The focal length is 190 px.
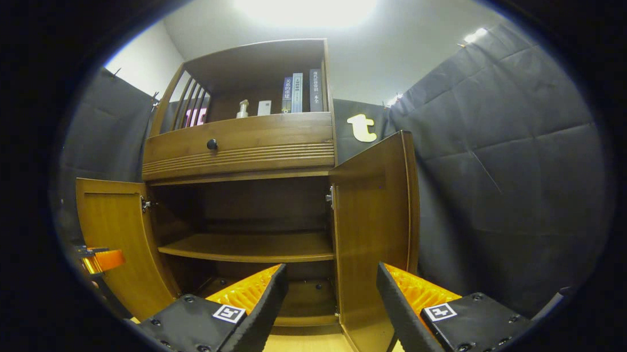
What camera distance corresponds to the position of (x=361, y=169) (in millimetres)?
221

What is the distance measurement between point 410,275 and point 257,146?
379mm

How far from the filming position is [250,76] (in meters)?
0.628

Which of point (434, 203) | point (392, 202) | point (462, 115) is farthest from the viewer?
point (434, 203)

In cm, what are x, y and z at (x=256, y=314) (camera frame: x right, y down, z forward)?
(-3.1, 7.7, 6.4)

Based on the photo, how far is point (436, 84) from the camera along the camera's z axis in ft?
2.339

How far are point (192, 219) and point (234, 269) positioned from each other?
321 mm

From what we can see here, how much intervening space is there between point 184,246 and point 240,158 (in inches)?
14.34

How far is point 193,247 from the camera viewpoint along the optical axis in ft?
1.388

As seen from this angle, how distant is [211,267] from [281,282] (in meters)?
0.818

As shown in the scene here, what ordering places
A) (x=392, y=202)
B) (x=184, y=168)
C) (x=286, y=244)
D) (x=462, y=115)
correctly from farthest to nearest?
(x=462, y=115) > (x=286, y=244) > (x=184, y=168) > (x=392, y=202)

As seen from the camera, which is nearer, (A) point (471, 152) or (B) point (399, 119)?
(A) point (471, 152)

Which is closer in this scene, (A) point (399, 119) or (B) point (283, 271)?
(B) point (283, 271)

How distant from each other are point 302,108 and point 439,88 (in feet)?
2.489

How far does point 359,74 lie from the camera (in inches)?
48.70

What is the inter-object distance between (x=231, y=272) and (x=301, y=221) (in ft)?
1.496

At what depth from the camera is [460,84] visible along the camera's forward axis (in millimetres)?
539

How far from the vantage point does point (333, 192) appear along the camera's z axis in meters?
0.373

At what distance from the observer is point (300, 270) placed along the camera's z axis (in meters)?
0.687

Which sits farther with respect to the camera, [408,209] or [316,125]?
[316,125]

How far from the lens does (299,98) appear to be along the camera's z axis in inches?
21.61

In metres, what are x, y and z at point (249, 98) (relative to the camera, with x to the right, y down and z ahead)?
(-0.287, -0.390, 0.712)

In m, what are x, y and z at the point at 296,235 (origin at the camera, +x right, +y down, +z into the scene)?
(-0.056, 0.215, 0.556)
